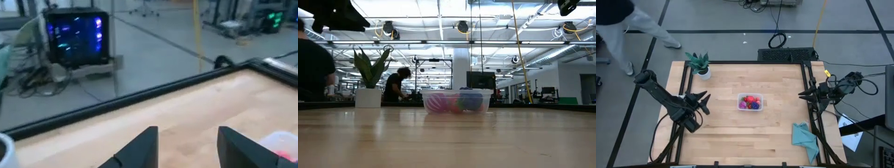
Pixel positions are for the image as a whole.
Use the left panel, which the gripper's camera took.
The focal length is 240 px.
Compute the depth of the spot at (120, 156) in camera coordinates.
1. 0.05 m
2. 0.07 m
2. 0.07 m
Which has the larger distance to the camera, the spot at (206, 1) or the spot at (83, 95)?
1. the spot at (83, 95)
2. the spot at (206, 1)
2. the spot at (206, 1)
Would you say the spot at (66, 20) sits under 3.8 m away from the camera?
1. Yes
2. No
1. Yes
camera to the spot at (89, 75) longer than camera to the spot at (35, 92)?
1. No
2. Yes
2. Yes
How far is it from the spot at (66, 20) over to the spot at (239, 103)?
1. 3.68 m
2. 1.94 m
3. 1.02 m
2. 1.94 m
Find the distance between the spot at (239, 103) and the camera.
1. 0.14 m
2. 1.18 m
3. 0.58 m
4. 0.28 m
3. 0.58 m
